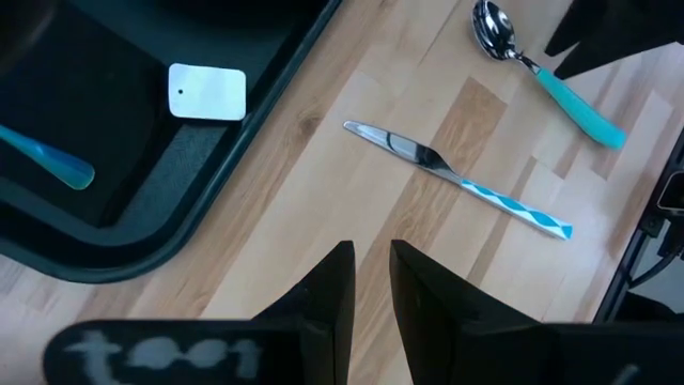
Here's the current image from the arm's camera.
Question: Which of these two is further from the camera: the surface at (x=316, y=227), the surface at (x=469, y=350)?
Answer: The surface at (x=316, y=227) is deeper.

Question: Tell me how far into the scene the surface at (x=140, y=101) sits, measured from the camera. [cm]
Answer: The depth is 24.3 cm.

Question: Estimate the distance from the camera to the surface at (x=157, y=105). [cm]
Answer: Maybe 24.6 cm.

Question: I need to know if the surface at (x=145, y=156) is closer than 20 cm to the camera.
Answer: no

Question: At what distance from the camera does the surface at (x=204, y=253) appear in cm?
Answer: Its depth is about 25.6 cm.

